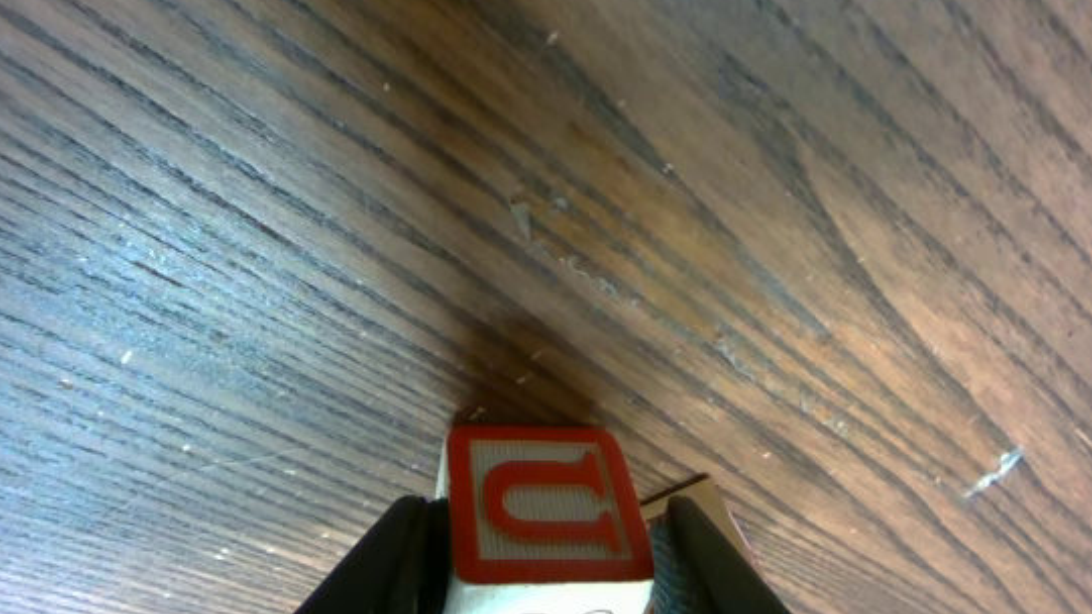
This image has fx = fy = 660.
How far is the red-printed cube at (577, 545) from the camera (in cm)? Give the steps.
True size ≈ 2.8 cm
Opposite edges: (451, 544), (648, 547)
Apparent size = √((648 - 451)² + (547 - 544)²) = 197 px
Distance from the camera = focal length · true size / apparent size = 660 · 2.8 / 197 = 9.4 cm
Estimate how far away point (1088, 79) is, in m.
0.09
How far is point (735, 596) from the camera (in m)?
0.07
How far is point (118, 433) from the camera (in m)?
0.10
